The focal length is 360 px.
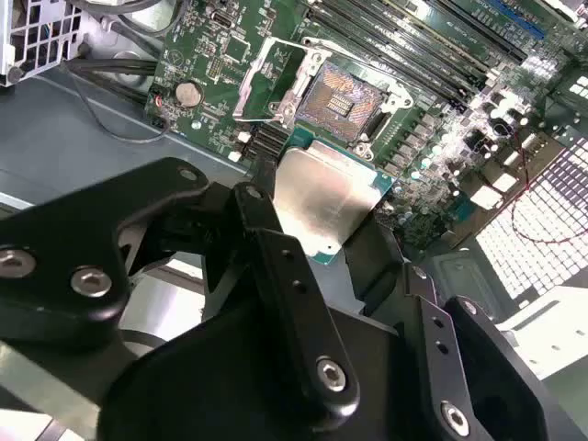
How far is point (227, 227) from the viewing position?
107mm

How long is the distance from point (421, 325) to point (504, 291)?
230 millimetres

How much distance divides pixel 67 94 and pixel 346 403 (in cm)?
32.3

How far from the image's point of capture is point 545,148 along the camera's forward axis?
295 mm

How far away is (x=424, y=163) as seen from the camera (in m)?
0.320

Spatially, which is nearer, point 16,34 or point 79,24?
point 16,34

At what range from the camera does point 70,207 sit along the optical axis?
7.6cm

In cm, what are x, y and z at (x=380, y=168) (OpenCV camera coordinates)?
(8.0, -4.6, 33.1)

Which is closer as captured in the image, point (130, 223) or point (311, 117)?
point (130, 223)

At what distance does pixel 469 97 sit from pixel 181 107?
0.763 ft

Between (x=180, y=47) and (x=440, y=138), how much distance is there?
0.734 ft

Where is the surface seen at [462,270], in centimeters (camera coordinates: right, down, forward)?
(14.5, 4.4, 30.8)

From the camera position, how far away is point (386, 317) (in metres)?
0.109

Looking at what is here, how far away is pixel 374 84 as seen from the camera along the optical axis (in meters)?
0.288

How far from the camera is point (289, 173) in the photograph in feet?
0.459

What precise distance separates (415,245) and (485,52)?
19.1 centimetres

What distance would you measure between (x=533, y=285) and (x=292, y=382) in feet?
0.859

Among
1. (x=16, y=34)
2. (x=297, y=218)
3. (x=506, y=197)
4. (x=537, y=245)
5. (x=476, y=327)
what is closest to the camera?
(x=476, y=327)

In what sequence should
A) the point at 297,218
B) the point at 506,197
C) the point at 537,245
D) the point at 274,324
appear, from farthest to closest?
the point at 506,197 → the point at 537,245 → the point at 297,218 → the point at 274,324

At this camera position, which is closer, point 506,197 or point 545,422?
point 545,422

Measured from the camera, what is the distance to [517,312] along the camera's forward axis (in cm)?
25.2

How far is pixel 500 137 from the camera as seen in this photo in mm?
302

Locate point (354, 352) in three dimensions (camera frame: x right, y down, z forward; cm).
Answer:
(1.4, 3.0, 8.1)
